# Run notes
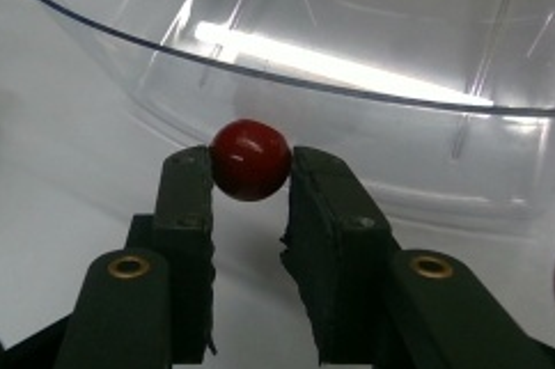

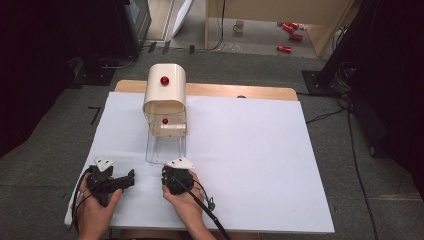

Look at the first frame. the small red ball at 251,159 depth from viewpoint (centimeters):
9.1
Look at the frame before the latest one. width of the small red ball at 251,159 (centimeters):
1.5
